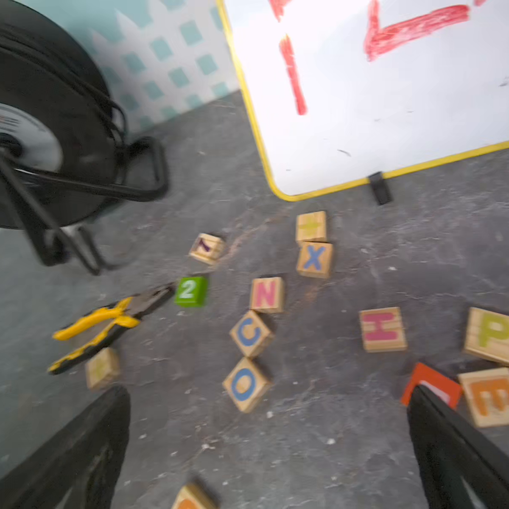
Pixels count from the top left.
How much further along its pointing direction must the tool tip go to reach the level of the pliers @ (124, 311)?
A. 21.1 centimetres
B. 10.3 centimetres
A
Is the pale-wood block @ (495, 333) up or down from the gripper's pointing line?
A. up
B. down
B
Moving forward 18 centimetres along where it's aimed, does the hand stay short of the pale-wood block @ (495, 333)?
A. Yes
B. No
B
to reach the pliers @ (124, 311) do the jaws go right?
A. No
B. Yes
A
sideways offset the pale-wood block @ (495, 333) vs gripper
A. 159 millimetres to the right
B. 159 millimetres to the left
A
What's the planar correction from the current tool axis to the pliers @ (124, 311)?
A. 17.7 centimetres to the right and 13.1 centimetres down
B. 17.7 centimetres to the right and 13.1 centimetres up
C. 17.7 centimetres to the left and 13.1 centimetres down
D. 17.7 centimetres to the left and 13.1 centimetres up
C
